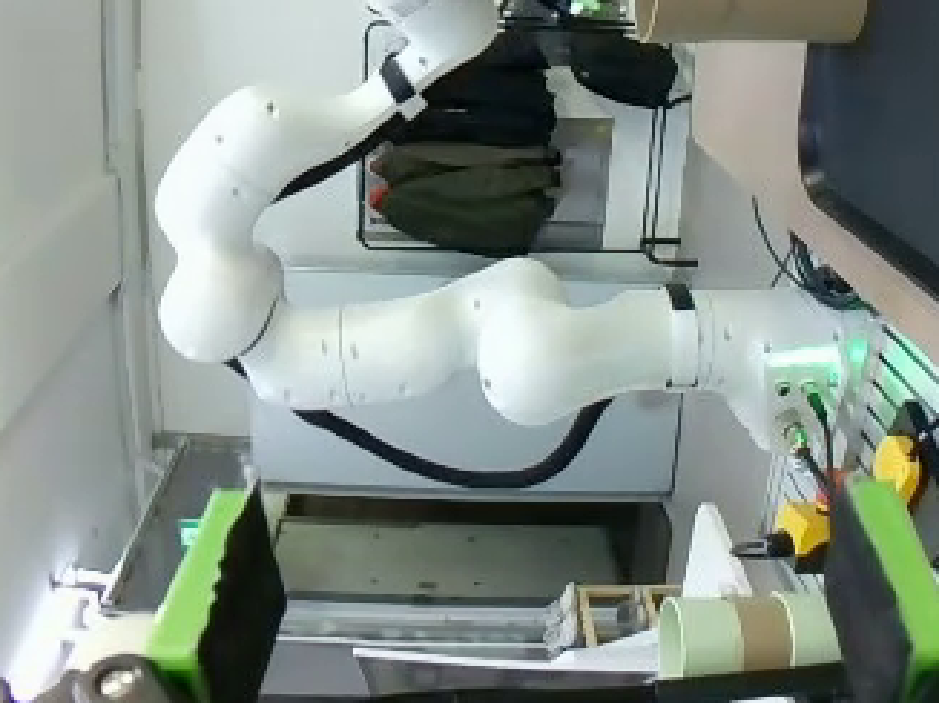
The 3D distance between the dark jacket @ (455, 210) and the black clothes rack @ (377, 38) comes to 80 cm.
